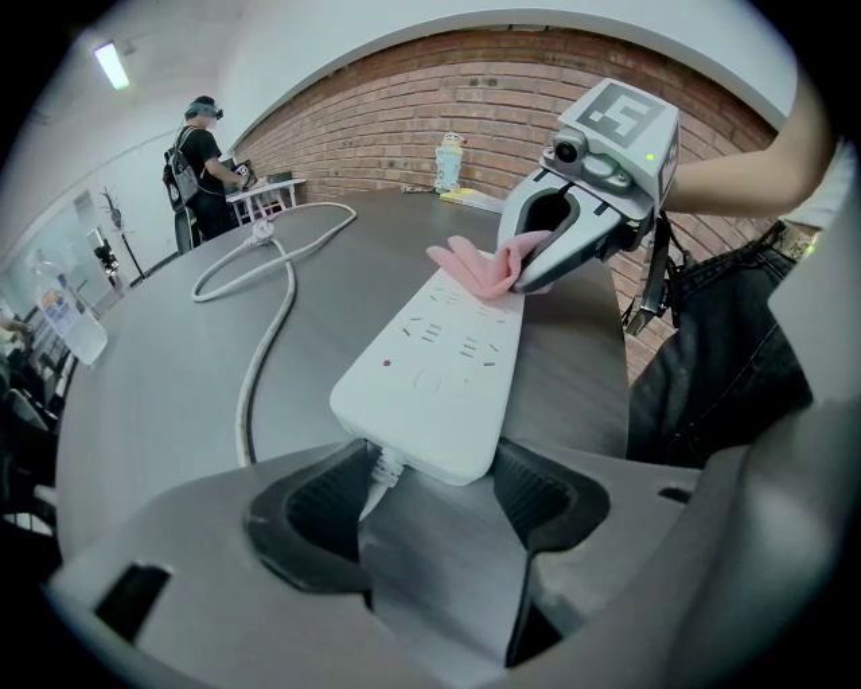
width of the power strip at 425,393? Round it.

8 cm

